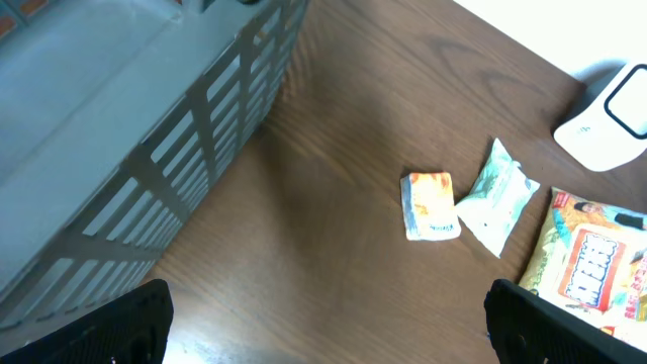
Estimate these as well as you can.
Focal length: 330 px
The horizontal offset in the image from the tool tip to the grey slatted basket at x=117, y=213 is 0.090 m left.
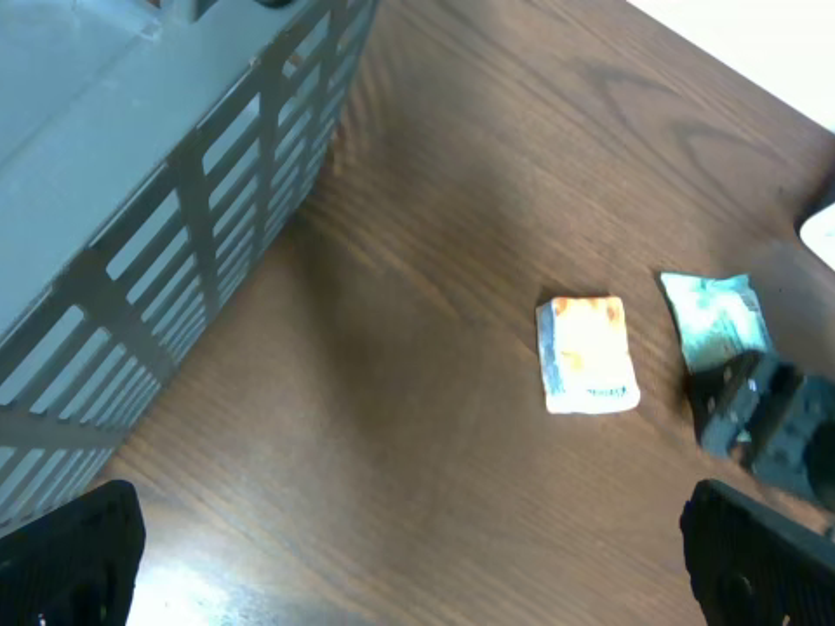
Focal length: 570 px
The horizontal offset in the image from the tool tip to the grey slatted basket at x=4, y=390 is 0.092 m left.
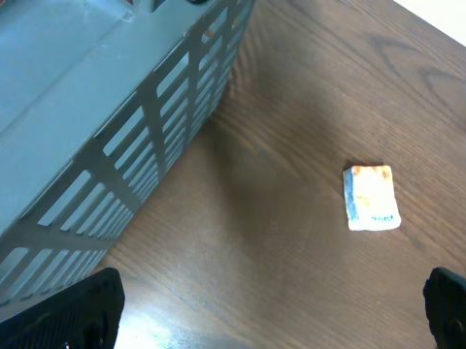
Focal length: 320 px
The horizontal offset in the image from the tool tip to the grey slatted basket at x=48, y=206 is 0.086 m left.
